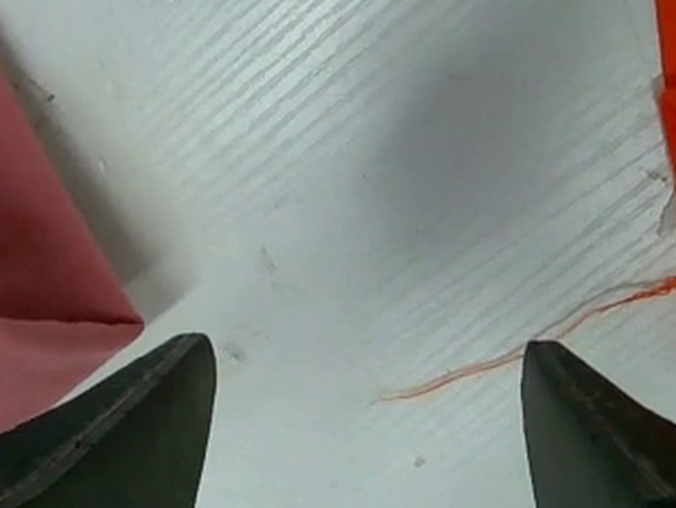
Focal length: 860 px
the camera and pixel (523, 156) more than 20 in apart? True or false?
false
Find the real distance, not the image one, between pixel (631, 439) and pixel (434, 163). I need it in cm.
Around 13.3 cm, point to point.
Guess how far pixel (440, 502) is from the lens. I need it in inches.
10.0 in, roughly.
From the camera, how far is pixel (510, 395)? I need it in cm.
Estimated at 23.7 cm.
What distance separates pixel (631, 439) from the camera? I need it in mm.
I'd estimate 94 mm.
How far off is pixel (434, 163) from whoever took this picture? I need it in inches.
Around 8.6 in.
